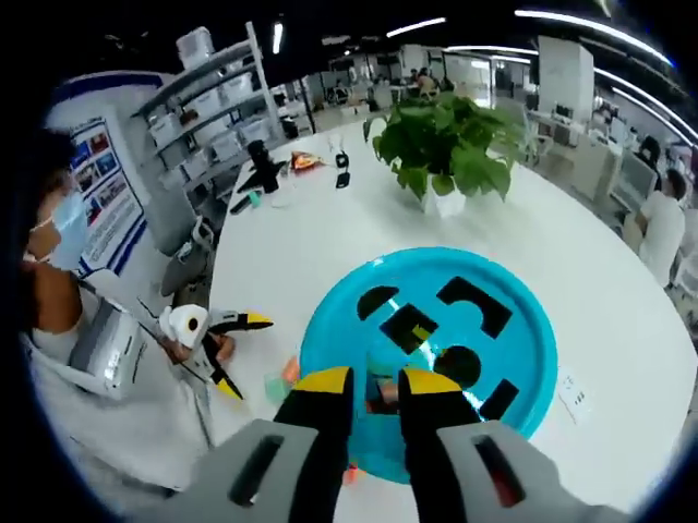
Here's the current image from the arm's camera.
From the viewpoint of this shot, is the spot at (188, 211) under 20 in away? no
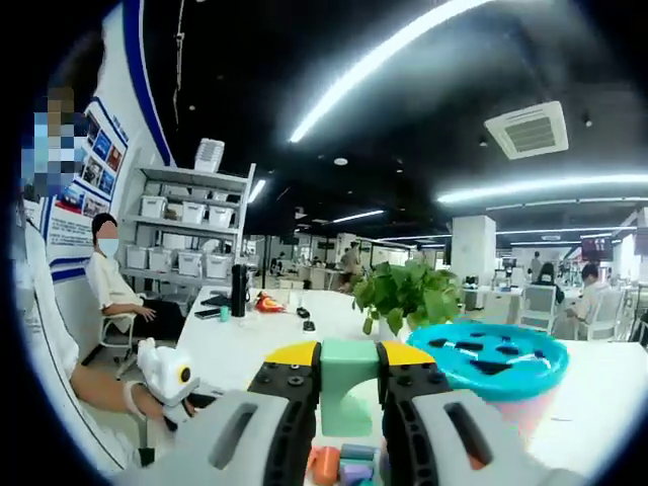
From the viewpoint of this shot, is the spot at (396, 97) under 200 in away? yes
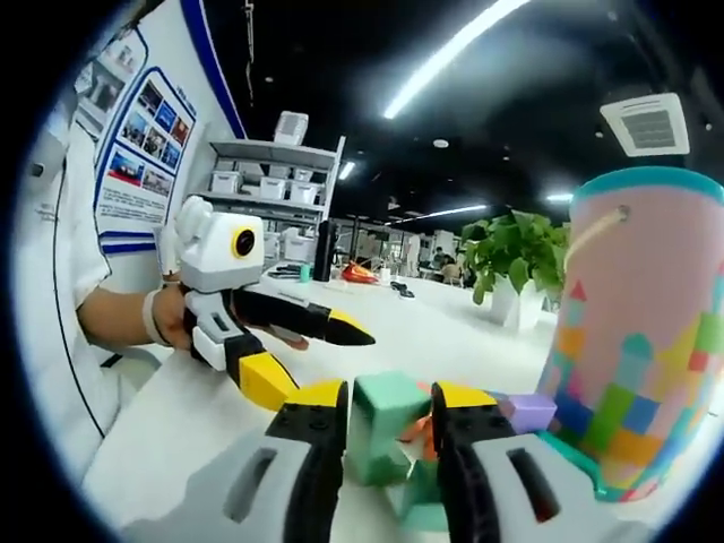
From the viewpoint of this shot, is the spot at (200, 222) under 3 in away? no
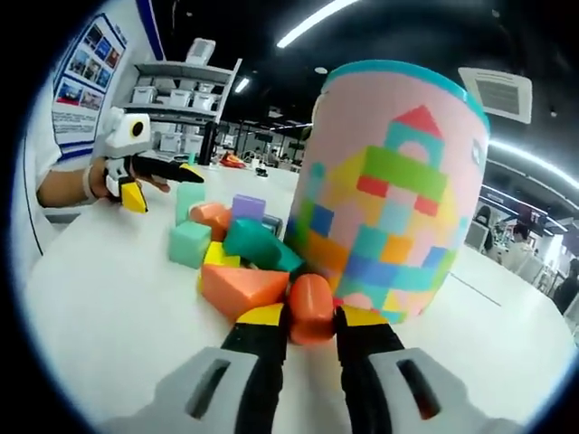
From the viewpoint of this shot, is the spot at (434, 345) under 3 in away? no
